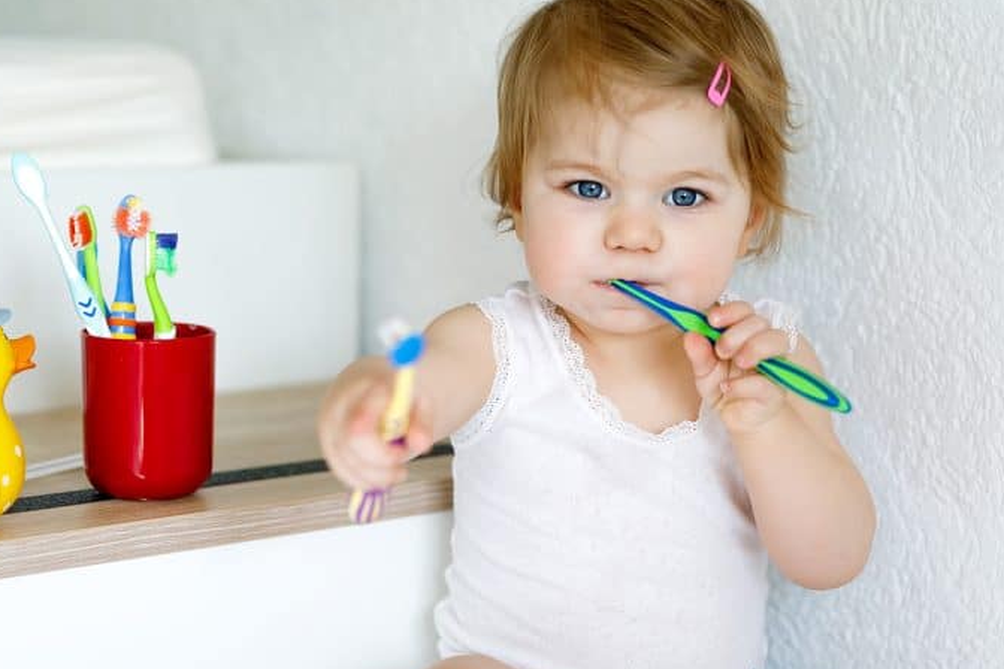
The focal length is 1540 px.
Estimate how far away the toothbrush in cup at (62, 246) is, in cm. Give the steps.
Endpoints: (17, 155), (102, 336)
Physical size ≈ 13.4 cm
Size in pixels = sqrt((102 - 17)^2 + (336 - 155)^2) = 200 px
Depth = focal length * physical size / size in pixels = 1540 * 13.4 / 200 = 103.2 cm
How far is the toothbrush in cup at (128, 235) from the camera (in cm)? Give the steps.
Endpoints: (132, 194), (126, 338)
Physical size ≈ 9.8 cm
Size in pixels = sqrt((132 - 126)^2 + (338 - 194)^2) = 144 px
Depth = focal length * physical size / size in pixels = 1540 * 9.8 / 144 = 104.8 cm
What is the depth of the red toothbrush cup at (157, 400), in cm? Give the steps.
Endpoints: (148, 321), (148, 499)
Physical size ≈ 11.8 cm
Size in pixels = 499 - 321 = 178 px
Depth = focal length * physical size / size in pixels = 1540 * 11.8 / 178 = 102.1 cm
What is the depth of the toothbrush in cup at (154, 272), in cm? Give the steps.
Endpoints: (162, 232), (158, 340)
Physical size ≈ 7.3 cm
Size in pixels = sqrt((162 - 158)^2 + (340 - 232)^2) = 108 px
Depth = focal length * physical size / size in pixels = 1540 * 7.3 / 108 = 104.1 cm
